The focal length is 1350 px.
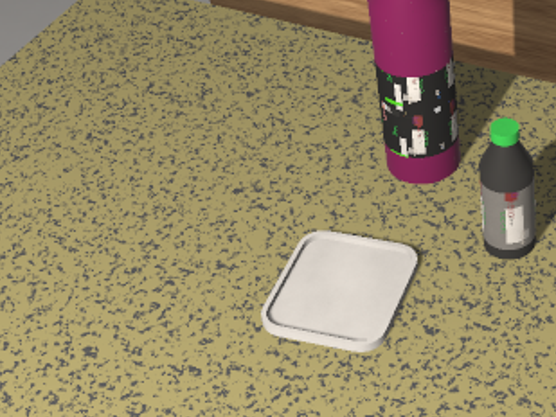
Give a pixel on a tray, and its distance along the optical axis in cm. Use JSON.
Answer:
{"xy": [340, 292], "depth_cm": 144.8}

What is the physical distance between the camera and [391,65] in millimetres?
1460

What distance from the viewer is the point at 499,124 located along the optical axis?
53.87 inches

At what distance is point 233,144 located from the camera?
5.468ft

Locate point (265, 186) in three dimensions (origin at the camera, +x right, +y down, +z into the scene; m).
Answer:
(-0.015, -0.027, 1.600)

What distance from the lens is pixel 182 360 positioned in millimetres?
1413

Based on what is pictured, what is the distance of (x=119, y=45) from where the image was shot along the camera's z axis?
1862mm

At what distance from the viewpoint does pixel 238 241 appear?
1.535 meters

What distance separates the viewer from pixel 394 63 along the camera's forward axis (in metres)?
1.455

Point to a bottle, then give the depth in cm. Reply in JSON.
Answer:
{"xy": [508, 193], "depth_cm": 138.6}

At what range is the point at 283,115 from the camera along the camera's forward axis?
169.5 centimetres
